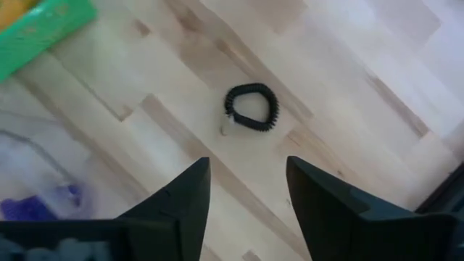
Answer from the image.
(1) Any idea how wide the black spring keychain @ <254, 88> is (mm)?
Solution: Around 56 millimeters, I'd say.
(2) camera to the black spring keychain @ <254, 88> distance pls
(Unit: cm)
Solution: Somewhere near 24.2 centimeters.
